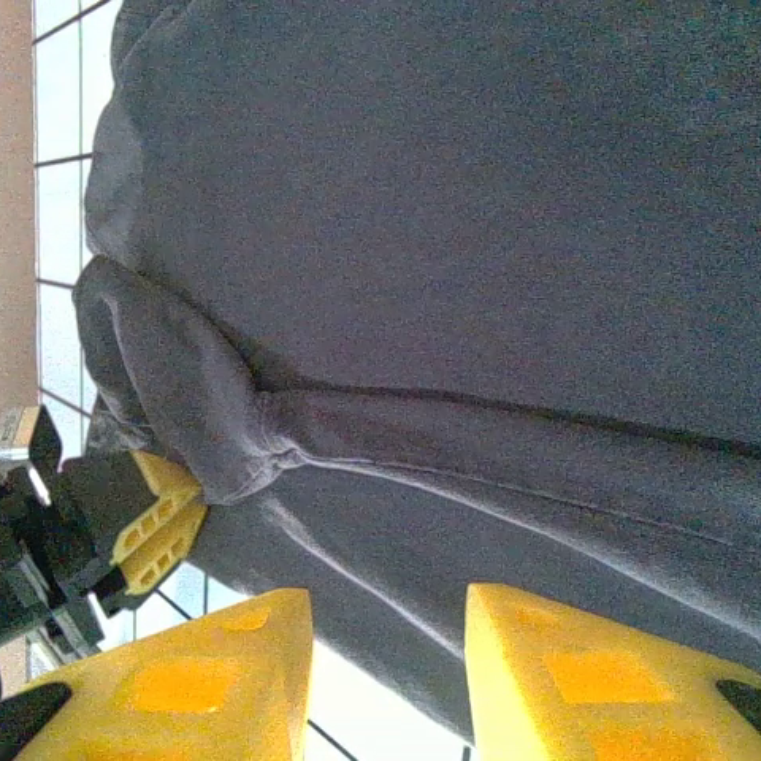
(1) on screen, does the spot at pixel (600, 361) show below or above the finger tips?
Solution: above
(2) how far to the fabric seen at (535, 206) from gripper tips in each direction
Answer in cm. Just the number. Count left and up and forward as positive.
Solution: (-5.1, 3.3, 14.6)
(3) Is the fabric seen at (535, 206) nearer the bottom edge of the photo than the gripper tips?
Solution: no
